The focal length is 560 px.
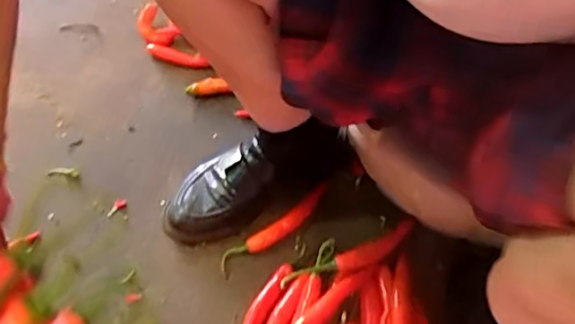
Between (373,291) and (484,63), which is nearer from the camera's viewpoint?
(484,63)

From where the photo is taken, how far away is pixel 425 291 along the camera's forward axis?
2.116ft

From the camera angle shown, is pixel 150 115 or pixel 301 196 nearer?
pixel 301 196

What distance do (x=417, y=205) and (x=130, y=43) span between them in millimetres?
517

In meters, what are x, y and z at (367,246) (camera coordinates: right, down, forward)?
(0.090, 0.095, 0.635)

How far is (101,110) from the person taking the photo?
2.598 feet

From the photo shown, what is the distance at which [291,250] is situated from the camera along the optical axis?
670mm

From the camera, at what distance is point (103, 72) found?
83.2 centimetres

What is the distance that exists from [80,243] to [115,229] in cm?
4.3

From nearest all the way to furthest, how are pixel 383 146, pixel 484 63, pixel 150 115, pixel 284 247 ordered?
pixel 484 63
pixel 383 146
pixel 284 247
pixel 150 115

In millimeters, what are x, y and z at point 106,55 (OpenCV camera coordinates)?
(-275, -161, 854)

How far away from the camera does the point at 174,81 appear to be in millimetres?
819

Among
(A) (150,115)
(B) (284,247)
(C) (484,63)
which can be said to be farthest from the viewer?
(A) (150,115)

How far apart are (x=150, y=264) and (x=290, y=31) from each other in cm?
37.0

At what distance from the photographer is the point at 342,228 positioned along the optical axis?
0.687 meters

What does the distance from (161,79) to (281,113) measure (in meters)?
0.335

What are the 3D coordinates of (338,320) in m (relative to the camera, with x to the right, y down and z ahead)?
(0.054, 0.171, 0.607)

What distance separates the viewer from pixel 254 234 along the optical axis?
0.662 meters

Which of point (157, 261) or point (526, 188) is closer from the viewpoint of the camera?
point (526, 188)

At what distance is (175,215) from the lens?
66.1 cm

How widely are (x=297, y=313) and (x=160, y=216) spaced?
8.23 inches

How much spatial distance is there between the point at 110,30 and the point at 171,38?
4.31 inches

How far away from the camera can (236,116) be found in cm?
78.3
